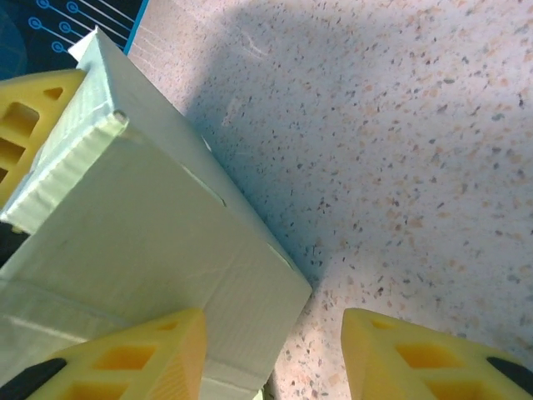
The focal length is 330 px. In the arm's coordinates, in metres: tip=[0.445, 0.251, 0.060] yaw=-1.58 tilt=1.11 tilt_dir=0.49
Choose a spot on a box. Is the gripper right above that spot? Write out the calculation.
Box: at (145, 233)
Spot straight below the gripper: (360, 332)
Offset right in the image: about -0.008 m
Offset up in the image: about 0.020 m
Image right, in the arm's axes = (cos(yaw), sin(yaw)) = (cos(-1.58), sin(-1.58)) = (-0.009, -1.000)
Image up, in the arm's axes = (-sin(yaw), cos(yaw)) = (1.000, -0.009)
Move = offset right * image right + offset up * image up = -0.008 * (-0.009, -1.000) + 0.020 * (1.000, -0.009) = (0.020, 0.008) m
New position = tip + move = (0.445, 0.251) + (0.020, 0.008) = (0.465, 0.259) m
Distance to move = sqrt(0.020^2 + 0.008^2) = 0.022 m
Lined up (within 0.02 m)? 0.022 >= 0.02, so no
